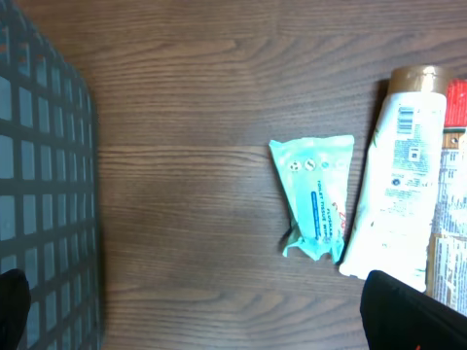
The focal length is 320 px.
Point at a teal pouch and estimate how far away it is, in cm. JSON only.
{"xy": [312, 159], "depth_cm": 32.0}
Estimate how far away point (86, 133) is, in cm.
33.1
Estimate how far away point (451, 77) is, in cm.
29.4
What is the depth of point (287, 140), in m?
0.347
